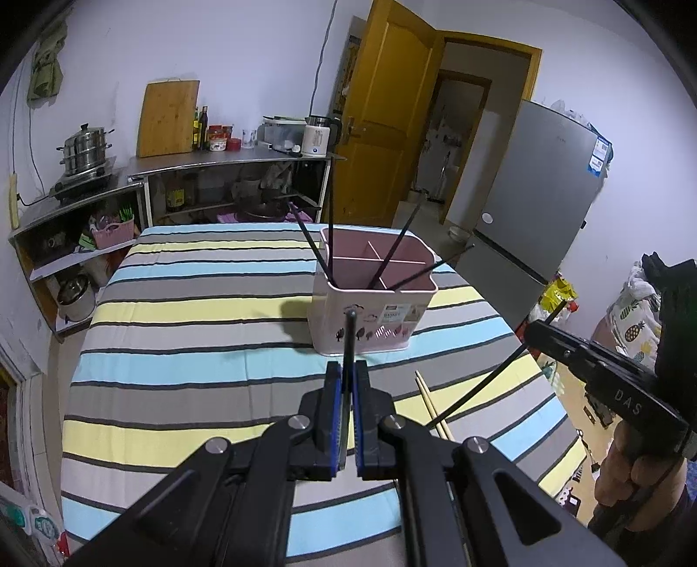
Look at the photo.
- 3D dist pixel (506, 138) to pixel (449, 100): 1.25 m
- pixel (493, 295) distance to camera: 1.23 m
- depth reading for pixel (449, 100): 2.74 m
